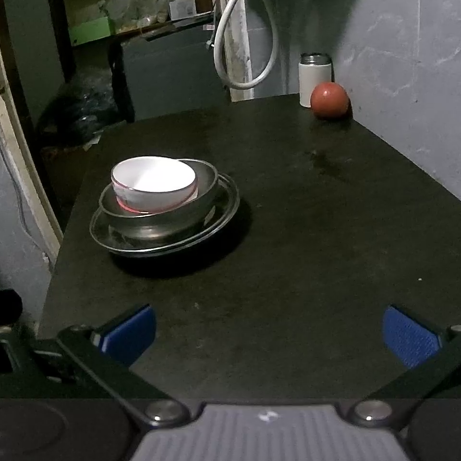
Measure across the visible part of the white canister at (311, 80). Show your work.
Actual size ≈ 7.0 cm
Endpoints: (298, 80), (333, 80)
Size in pixels = 333 - 298 = 35 px
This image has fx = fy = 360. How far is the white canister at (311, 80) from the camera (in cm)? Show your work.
Depth = focal length * actual size / size in pixels = 360 * 7.0 / 35 = 72.0 cm
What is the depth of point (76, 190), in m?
1.850
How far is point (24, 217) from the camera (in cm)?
100.1
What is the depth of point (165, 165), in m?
0.383
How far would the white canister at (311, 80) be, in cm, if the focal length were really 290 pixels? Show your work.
Depth = focal length * actual size / size in pixels = 290 * 7.0 / 35 = 58.0 cm
